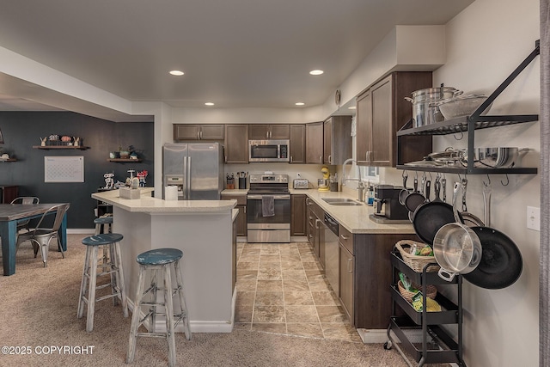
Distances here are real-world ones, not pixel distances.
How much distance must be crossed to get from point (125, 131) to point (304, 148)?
11.4 ft

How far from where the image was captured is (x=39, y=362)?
2191mm

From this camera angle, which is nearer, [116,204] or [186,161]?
[116,204]

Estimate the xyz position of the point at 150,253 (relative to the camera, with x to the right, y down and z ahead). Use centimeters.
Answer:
(-93, 52, 235)

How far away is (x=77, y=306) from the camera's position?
3.04 m

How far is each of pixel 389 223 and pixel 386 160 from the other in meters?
0.55

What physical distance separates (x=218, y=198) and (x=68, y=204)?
7.43 ft

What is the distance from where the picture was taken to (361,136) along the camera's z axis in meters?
3.35

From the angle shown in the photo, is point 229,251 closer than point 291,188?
Yes

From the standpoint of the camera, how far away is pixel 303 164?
6.06 meters

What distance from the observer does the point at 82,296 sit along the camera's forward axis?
9.09 feet

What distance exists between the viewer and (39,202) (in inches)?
241

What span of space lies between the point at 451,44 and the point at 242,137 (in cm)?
398

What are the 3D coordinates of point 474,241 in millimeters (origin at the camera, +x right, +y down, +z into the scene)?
(1016, 297, 1604)

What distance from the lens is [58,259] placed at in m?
4.53

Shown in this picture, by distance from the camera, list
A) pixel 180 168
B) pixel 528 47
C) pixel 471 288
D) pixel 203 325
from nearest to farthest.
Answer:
pixel 528 47
pixel 471 288
pixel 203 325
pixel 180 168

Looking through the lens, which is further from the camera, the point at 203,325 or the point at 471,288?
the point at 203,325

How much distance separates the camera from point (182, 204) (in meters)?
2.54

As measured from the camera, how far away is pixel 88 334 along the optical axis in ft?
8.30

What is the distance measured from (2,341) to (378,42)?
12.7 ft

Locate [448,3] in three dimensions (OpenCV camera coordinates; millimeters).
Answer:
(1154, -1197, 2104)

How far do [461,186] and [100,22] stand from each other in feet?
8.89

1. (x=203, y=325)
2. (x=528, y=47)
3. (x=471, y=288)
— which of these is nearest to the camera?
(x=528, y=47)
